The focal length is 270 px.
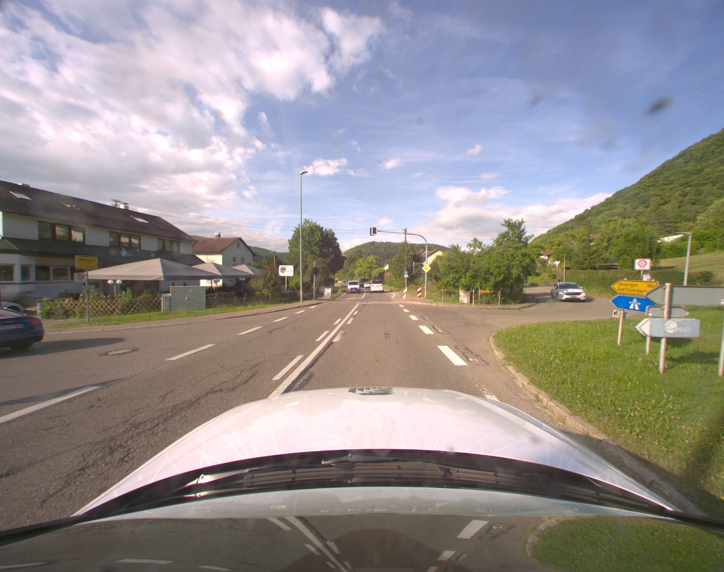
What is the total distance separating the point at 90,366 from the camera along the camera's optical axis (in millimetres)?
5684

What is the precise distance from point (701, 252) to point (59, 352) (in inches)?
3084

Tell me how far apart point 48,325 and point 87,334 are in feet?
13.1

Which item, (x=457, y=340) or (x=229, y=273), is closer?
(x=457, y=340)

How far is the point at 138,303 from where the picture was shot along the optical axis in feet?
53.7

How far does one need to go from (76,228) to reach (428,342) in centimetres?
3293

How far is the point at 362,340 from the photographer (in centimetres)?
733

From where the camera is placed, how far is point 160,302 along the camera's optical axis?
663 inches

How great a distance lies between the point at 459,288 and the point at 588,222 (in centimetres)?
2768

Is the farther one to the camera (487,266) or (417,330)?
(487,266)

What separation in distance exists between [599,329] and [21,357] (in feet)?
53.8

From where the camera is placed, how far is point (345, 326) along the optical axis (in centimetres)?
970

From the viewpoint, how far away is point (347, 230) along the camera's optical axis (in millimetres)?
41925

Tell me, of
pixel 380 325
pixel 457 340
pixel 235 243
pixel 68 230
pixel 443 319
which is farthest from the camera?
pixel 235 243

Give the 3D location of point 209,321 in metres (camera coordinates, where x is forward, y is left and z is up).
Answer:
(13.26, 7.70, -1.77)

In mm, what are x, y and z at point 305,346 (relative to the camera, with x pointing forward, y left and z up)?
(6957, 1572, -1564)

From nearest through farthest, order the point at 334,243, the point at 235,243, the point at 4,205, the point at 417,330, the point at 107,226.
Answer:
the point at 417,330, the point at 4,205, the point at 107,226, the point at 235,243, the point at 334,243

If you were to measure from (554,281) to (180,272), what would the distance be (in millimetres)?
51683

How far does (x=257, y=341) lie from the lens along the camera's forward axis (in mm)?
7569

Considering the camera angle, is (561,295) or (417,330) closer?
(417,330)

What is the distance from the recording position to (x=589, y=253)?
119 ft

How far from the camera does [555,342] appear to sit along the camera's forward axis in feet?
19.9

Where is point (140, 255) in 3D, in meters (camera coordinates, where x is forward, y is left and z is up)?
(26.59, 22.20, 2.75)
